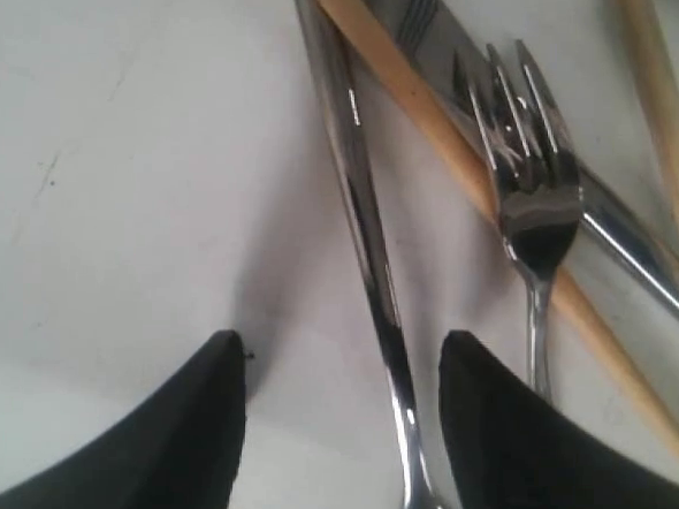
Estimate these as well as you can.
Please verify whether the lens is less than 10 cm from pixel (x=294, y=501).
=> no
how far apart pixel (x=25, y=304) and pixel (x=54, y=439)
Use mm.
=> 29 mm or so.
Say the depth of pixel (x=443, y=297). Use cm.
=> Pixel (x=443, y=297) sits about 13.1 cm away.
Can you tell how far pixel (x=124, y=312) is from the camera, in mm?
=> It's roughly 120 mm from the lens.
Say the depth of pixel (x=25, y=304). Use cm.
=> Depth: 11.7 cm.
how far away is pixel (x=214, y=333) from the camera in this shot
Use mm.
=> I'd estimate 123 mm.
